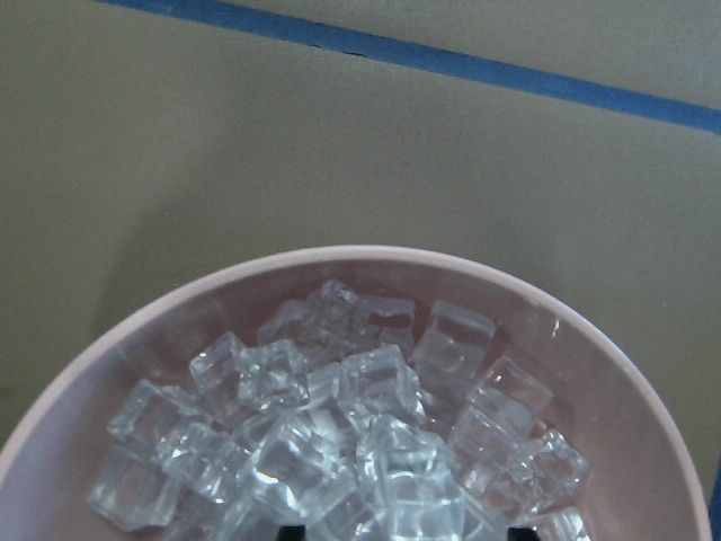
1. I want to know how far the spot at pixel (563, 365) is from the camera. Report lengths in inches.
~6.6 in
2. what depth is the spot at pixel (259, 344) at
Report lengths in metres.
~0.183 m
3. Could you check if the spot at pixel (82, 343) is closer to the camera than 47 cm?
yes
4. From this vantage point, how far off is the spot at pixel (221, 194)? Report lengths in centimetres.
~22.2 cm
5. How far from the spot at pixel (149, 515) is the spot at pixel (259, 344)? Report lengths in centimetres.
~7.0 cm
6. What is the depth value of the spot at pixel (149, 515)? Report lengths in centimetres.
~18.1 cm
